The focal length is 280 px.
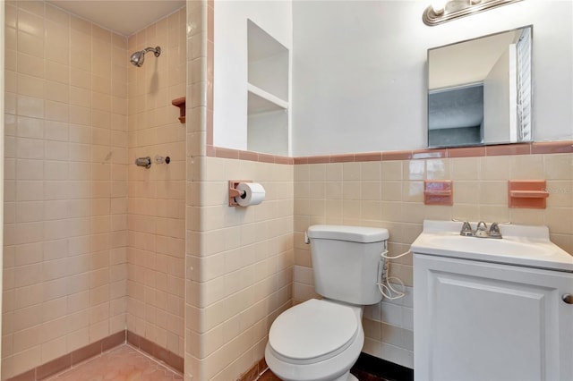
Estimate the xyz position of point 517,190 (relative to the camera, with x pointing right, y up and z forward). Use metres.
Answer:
(1.07, 0.00, 1.28)

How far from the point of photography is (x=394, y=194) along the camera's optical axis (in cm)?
155

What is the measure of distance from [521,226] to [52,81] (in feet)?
8.66

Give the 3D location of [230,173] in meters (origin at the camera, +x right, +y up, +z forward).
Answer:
(-0.28, 0.08, 1.37)

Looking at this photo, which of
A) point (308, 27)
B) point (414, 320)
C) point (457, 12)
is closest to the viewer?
point (414, 320)

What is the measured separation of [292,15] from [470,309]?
198 cm

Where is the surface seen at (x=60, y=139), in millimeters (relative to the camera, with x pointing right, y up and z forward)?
(-1381, 315, 1688)

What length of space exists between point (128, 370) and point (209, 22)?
2.02 meters

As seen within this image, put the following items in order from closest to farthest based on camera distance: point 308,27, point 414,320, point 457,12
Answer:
point 414,320
point 457,12
point 308,27

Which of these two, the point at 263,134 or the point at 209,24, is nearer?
the point at 209,24

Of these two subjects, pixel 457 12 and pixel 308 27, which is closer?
pixel 457 12

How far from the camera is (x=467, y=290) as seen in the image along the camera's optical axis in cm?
102

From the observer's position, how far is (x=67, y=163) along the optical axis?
1.72 meters

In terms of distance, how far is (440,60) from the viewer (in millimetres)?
1445

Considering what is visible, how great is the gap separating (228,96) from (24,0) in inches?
52.2

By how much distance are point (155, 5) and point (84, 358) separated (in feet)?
7.45

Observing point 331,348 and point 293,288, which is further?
point 293,288

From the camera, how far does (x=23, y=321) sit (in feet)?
5.03

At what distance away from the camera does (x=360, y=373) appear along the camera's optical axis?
1607mm

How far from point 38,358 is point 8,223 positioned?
79 cm

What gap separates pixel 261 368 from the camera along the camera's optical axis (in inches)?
62.7

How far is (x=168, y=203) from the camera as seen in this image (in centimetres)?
179

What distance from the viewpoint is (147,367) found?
5.71 ft
